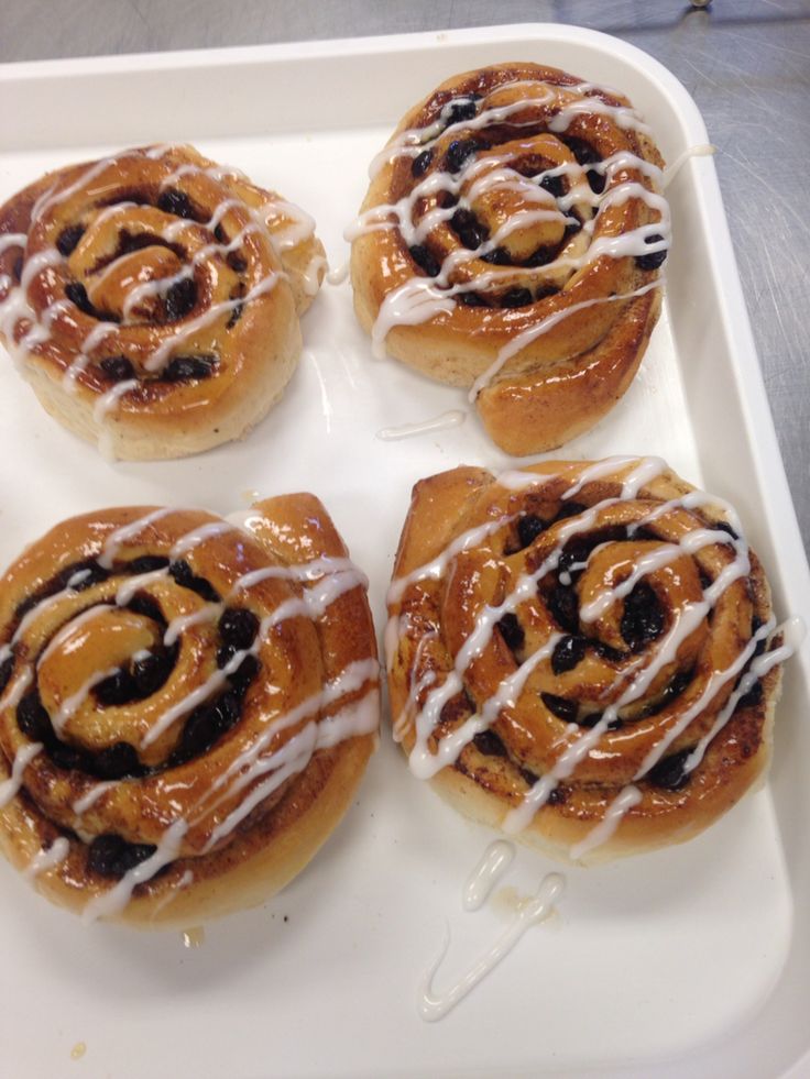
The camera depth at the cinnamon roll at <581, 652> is 12.5in.
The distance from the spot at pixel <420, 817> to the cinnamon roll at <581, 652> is 2.4in.
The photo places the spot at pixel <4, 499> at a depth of 14.4in.
